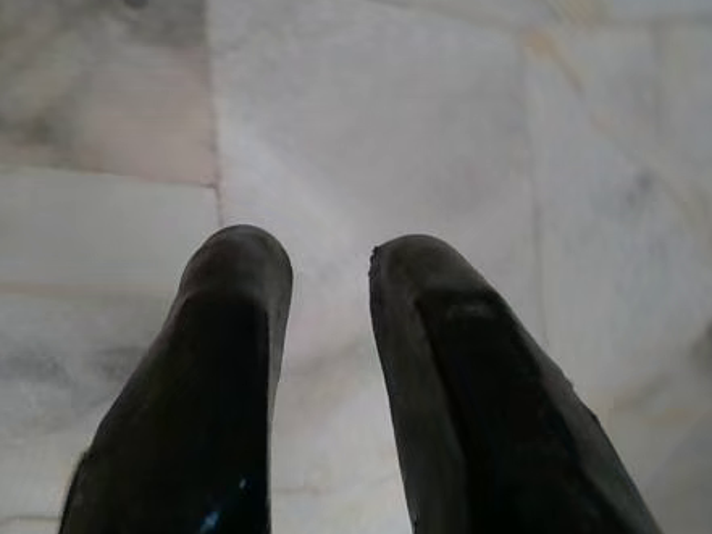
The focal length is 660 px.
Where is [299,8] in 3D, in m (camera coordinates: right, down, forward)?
(-0.057, -0.260, 0.638)

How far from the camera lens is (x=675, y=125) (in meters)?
0.697

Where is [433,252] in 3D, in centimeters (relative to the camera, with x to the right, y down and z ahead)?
(1.1, -0.2, 9.3)

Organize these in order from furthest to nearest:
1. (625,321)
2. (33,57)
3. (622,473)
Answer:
(625,321) > (33,57) > (622,473)

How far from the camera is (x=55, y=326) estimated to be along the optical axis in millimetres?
619

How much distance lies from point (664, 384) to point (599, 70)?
33.3 centimetres

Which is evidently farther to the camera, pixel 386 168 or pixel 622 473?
pixel 386 168

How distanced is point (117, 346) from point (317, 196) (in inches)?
9.71

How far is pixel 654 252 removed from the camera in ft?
2.299

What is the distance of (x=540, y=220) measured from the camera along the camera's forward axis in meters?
0.683

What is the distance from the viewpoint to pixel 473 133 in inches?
26.33

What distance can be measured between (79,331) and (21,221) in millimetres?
122

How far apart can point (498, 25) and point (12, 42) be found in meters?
0.489

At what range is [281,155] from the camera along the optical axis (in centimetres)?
64.5

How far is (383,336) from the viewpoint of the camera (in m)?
0.095

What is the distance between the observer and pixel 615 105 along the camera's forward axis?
687 mm

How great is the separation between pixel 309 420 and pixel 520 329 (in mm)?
603

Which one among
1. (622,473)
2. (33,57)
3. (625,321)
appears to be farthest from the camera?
(625,321)

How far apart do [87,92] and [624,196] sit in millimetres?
556

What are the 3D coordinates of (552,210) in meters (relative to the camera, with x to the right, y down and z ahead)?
(0.201, -0.059, 0.685)

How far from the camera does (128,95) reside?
62.0cm

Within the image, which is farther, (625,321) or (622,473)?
(625,321)
